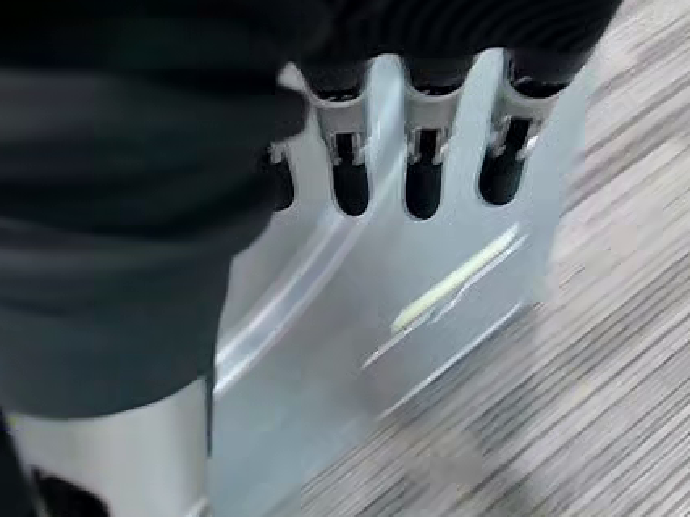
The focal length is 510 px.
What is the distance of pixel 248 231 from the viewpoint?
0.232 feet

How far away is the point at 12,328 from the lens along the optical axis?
0.216 ft

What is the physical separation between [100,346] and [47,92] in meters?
0.034

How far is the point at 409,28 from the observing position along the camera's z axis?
78 mm

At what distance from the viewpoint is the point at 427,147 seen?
0.152 m

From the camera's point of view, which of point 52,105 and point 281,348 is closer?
point 52,105

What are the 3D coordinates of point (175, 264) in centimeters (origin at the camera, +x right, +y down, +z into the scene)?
(-2.1, 0.1, 6.5)

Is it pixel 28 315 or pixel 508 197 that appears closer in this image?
pixel 28 315

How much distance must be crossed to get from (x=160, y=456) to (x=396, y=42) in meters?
0.078

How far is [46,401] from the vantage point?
0.244 ft

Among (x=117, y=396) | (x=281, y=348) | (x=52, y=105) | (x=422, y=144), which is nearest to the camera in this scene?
(x=52, y=105)

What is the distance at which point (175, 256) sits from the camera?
0.211 feet

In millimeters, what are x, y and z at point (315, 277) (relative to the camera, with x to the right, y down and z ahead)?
(-12, 8, 212)

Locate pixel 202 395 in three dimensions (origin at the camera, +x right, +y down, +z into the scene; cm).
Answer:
(-2.5, 2.4, 8.9)

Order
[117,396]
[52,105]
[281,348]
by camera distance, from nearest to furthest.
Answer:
[52,105]
[117,396]
[281,348]

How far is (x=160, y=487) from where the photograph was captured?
3.54 inches

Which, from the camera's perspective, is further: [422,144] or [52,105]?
[422,144]

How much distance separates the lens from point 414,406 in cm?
40.5

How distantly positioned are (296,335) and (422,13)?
0.559 ft

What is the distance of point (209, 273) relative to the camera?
7.2 cm

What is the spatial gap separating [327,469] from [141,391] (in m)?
0.347

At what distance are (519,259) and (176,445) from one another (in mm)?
319
